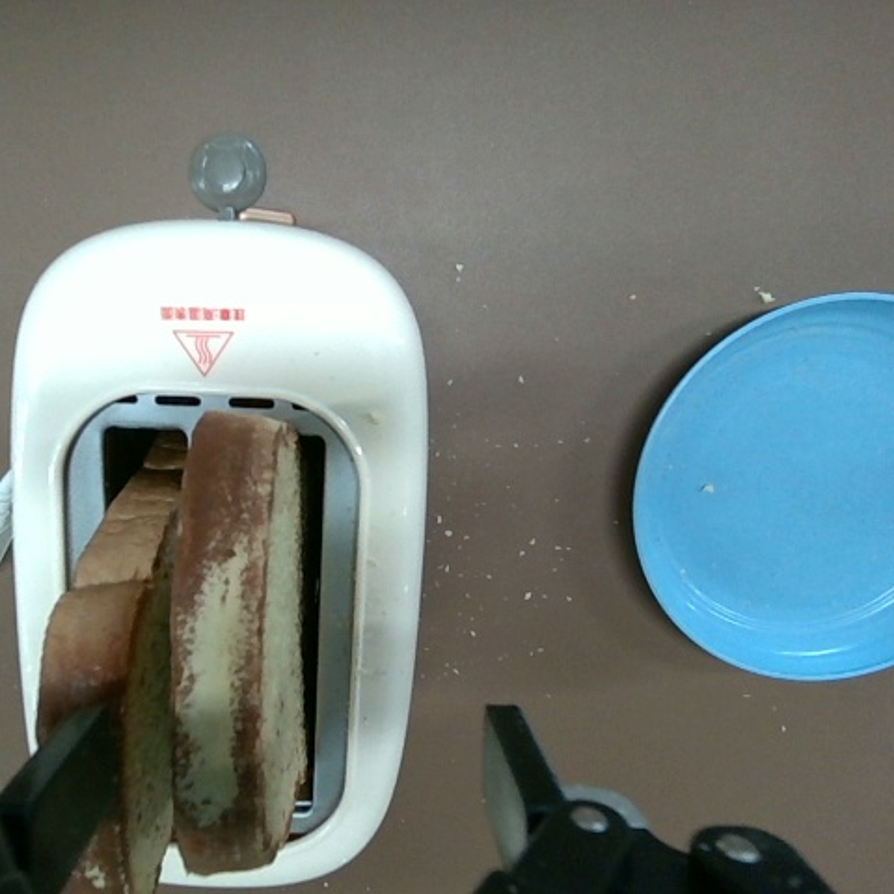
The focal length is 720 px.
Operator: With pixel x increasing to the right, is the blue plate at pixel 792,485's x-coordinate minus the image centre's x negative or positive?
Robot: Positive
Operator: Which half of the picture would contain the part of the blue plate at pixel 792,485, left or right, after a flip that keeps the top and bottom edges where they are?
Robot: Left
